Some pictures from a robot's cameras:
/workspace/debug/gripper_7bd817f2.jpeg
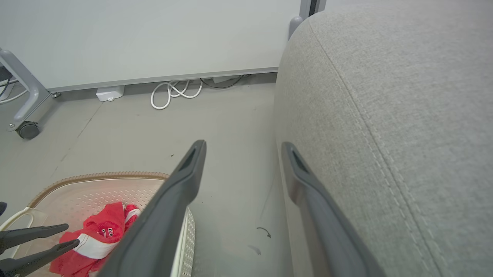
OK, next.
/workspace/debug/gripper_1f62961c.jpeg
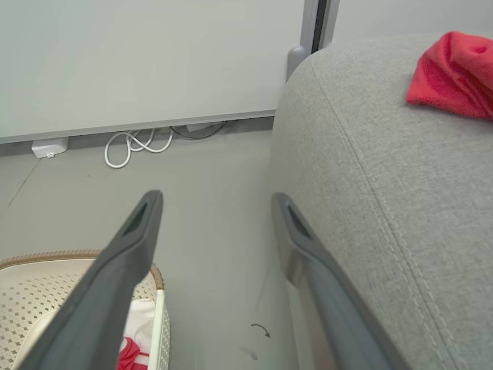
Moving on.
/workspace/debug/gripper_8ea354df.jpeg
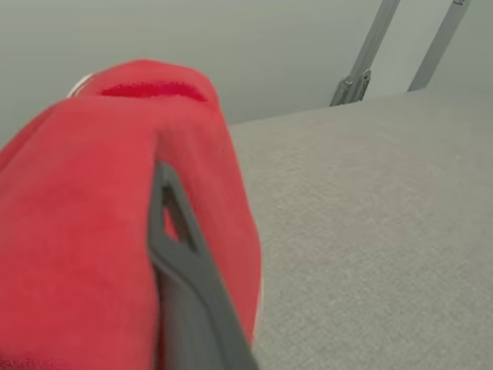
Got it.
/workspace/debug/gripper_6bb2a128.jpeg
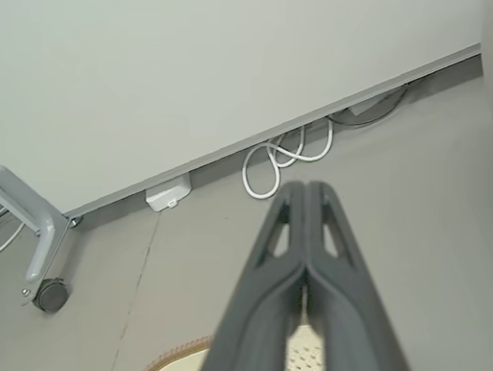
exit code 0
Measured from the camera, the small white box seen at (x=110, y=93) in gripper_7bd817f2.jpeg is 724 millimetres away.
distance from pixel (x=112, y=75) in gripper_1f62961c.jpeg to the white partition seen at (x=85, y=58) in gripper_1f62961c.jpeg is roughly 65 millimetres
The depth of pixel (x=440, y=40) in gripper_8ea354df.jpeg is 1053 millimetres.
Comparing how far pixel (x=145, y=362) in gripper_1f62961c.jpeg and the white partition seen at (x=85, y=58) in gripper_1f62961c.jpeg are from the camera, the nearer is pixel (x=145, y=362) in gripper_1f62961c.jpeg.
